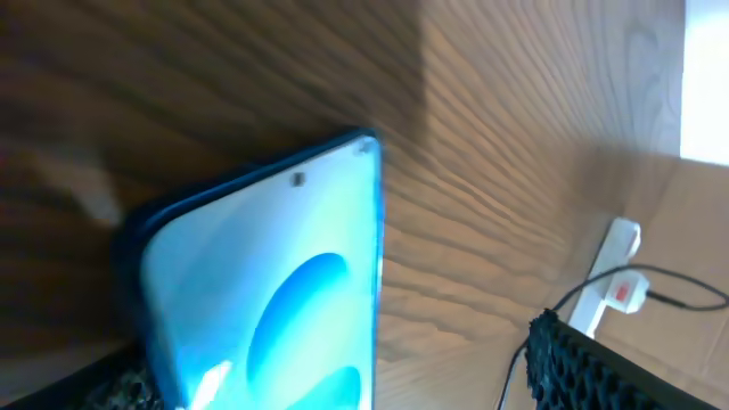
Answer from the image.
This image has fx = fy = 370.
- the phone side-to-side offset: 3 cm to the left.
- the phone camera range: 9 cm.
